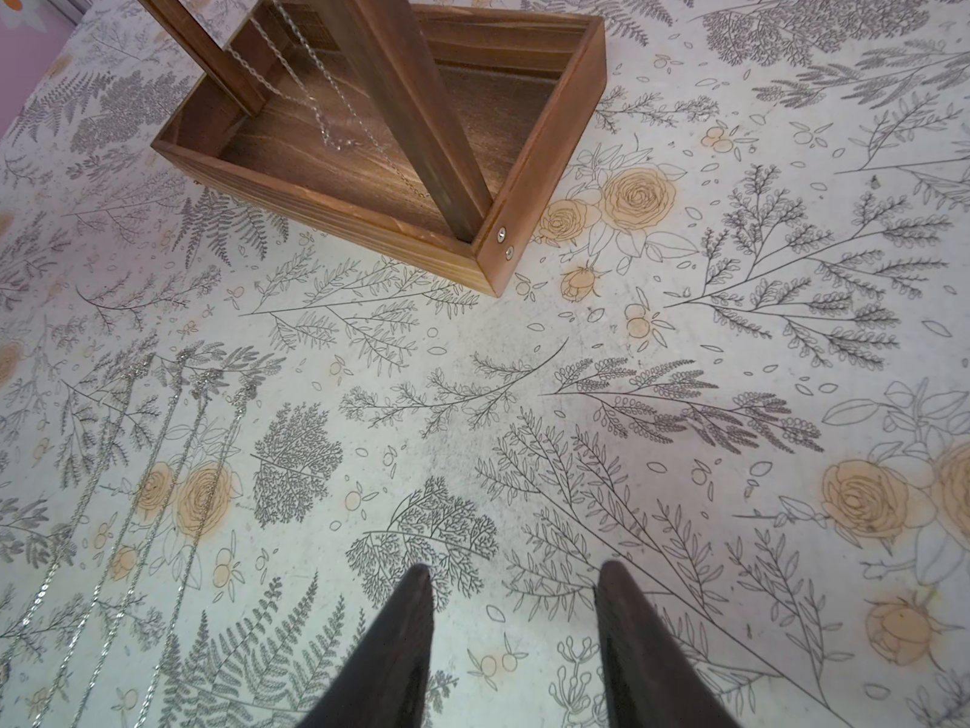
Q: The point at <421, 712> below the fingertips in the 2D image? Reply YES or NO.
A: YES
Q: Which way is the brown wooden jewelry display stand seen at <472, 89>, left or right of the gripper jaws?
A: left
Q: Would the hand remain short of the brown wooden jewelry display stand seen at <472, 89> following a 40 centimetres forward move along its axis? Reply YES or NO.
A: NO
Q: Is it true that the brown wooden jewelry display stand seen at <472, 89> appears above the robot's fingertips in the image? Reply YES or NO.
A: YES
